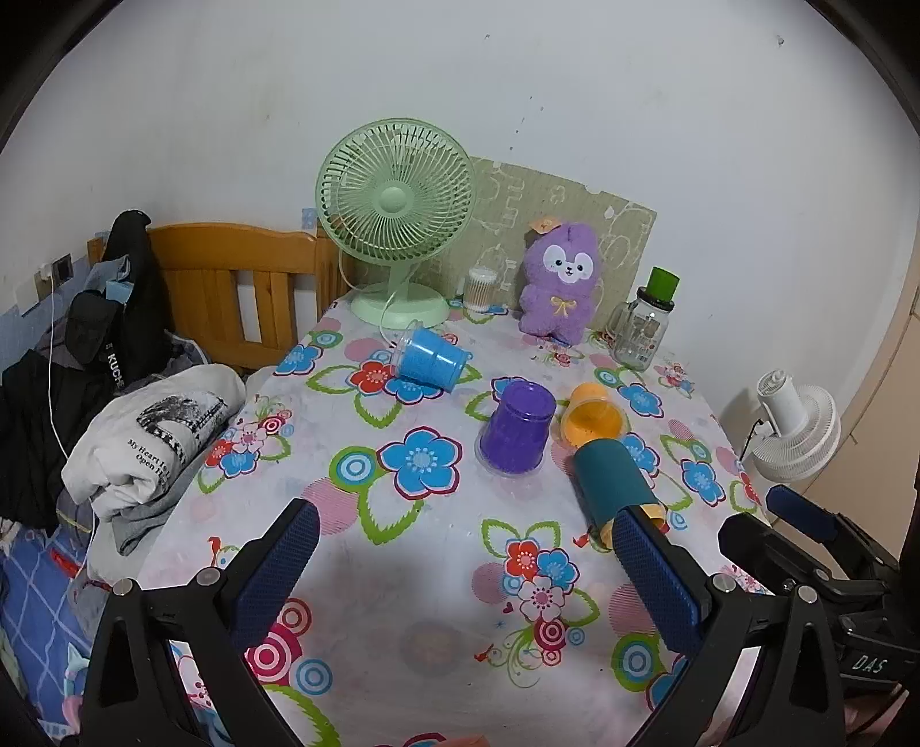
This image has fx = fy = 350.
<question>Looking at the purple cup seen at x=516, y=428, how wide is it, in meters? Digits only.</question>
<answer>0.060</answer>
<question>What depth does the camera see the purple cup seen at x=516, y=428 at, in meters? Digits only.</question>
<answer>0.326</answer>
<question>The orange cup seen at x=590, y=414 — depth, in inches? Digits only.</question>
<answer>16.3</answer>
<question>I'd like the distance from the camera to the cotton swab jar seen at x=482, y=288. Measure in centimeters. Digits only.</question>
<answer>63.4</answer>
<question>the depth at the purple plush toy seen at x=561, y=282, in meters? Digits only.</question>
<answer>0.565</answer>
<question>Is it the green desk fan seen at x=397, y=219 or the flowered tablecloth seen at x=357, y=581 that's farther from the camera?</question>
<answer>green desk fan</answer>
